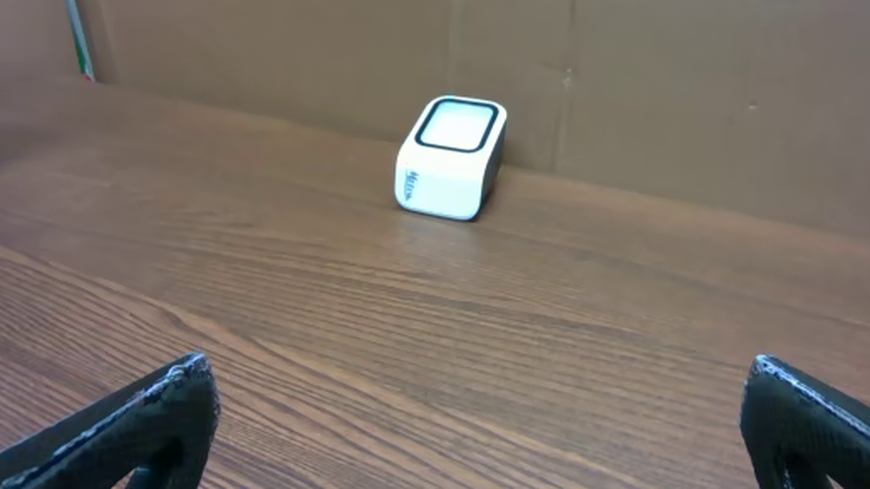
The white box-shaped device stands 8.7 centimetres high.
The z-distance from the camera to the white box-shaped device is 52.4 centimetres.
